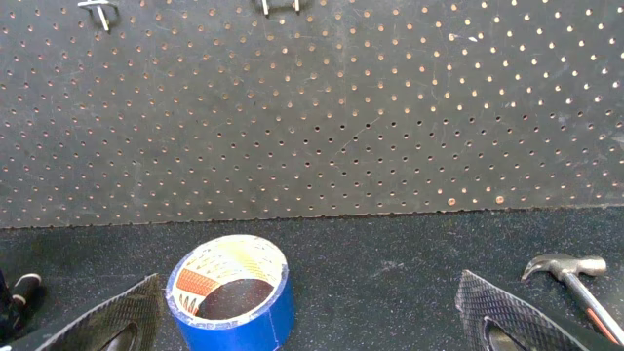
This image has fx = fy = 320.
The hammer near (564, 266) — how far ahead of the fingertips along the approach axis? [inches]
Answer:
5.2 in
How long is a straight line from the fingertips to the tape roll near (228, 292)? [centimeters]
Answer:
22.9 cm
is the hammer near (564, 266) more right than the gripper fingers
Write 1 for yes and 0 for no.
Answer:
1
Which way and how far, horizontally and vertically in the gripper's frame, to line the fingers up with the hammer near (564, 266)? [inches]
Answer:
8.4 in to the right / 4.7 in down
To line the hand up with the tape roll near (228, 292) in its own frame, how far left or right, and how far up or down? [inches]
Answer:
3.1 in to the left / 6.4 in down
